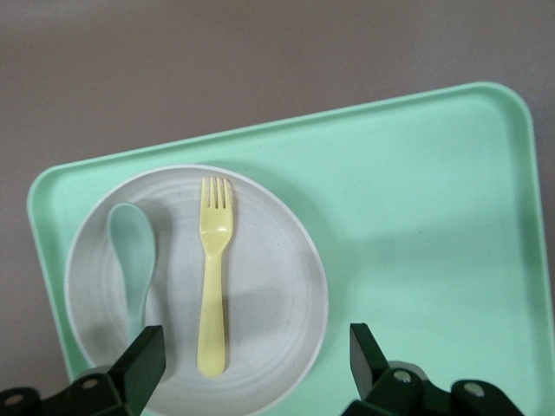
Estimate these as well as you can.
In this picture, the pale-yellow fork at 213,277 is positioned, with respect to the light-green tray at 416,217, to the left.
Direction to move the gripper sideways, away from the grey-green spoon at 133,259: right.
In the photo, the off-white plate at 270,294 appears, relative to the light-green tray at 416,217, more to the left.
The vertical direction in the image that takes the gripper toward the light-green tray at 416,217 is up.
